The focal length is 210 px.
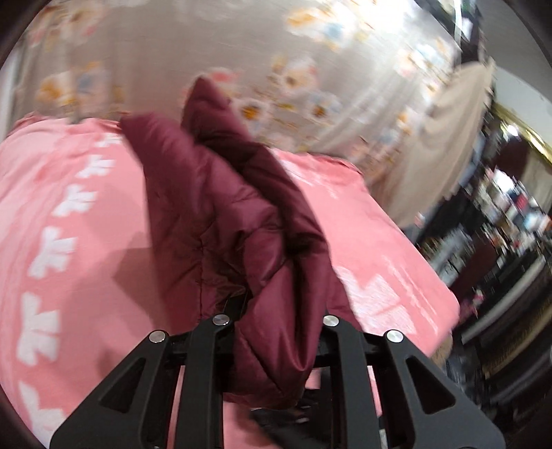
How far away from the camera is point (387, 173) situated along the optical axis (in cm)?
101.4

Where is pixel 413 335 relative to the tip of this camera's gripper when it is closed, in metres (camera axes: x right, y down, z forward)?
(0.337, 0.237, 0.253)

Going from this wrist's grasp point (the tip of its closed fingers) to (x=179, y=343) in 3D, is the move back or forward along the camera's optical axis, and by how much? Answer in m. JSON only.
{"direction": "back", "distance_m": 0.062}

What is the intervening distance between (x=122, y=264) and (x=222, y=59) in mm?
591

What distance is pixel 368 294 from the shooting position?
445mm

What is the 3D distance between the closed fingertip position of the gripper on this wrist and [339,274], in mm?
373

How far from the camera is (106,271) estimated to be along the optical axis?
254 millimetres

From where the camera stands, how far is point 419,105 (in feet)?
2.478

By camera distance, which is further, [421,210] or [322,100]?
[421,210]

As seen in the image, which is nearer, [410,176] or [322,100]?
[322,100]

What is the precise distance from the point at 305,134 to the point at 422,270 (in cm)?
73.8

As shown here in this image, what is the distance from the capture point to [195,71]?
474 millimetres

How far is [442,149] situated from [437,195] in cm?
30.4

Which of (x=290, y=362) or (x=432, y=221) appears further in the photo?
(x=432, y=221)

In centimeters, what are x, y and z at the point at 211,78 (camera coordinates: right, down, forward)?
(-19.4, -43.9, 51.1)

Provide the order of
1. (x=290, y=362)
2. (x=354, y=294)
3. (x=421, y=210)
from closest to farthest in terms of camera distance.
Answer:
(x=290, y=362) < (x=354, y=294) < (x=421, y=210)

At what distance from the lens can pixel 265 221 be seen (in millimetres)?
108

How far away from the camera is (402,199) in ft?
3.577

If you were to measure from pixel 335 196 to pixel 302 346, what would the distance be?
780 millimetres

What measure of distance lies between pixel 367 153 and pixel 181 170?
1084mm

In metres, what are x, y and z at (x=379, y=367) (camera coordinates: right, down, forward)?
(0.040, 0.056, 0.062)

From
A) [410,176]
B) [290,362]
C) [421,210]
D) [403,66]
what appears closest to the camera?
[290,362]

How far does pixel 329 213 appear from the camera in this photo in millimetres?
677

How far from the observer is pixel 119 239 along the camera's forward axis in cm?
31.2

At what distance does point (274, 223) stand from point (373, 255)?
0.569 metres

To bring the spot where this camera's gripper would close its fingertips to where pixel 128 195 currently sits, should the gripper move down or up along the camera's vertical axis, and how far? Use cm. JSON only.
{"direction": "up", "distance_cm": 10.0}

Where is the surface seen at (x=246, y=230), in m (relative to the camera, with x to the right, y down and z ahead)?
(-0.015, 0.003, 0.104)
